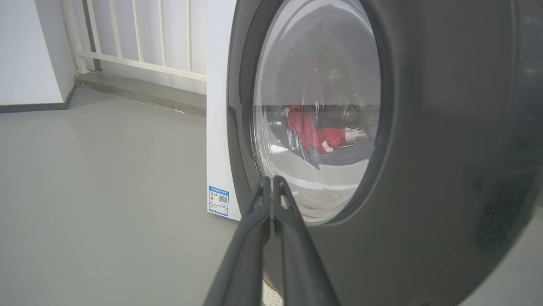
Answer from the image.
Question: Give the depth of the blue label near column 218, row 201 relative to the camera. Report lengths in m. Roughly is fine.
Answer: approximately 0.62 meters

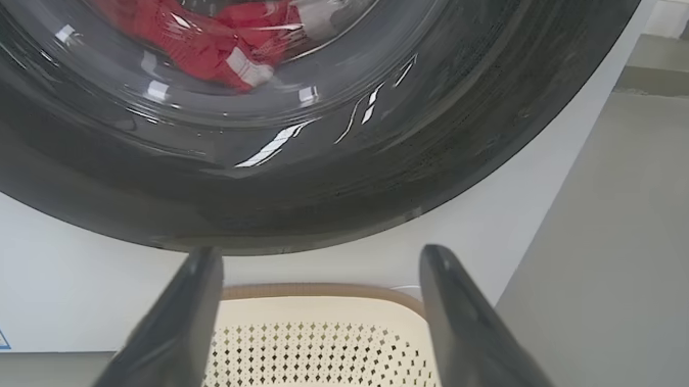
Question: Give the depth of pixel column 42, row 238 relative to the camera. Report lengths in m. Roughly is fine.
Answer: approximately 0.39 meters

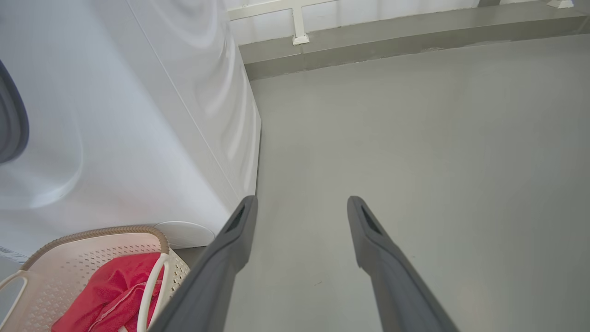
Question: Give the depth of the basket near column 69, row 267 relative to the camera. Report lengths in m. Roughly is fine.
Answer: approximately 0.42 meters

